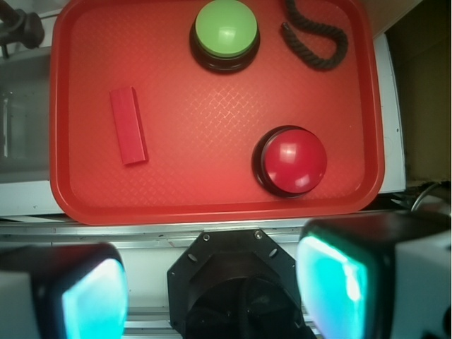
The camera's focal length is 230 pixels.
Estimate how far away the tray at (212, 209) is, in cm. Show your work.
True span ≈ 41.0 cm
Opposite edges: (50, 112), (380, 112)
Span in pixels = 380 − 50 = 330 px
Depth = focal length × true span ÷ span in pixels = 230 × 41.0 ÷ 330 = 28.6 cm
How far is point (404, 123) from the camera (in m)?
0.296
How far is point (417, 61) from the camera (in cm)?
26.9
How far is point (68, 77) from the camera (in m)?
0.287
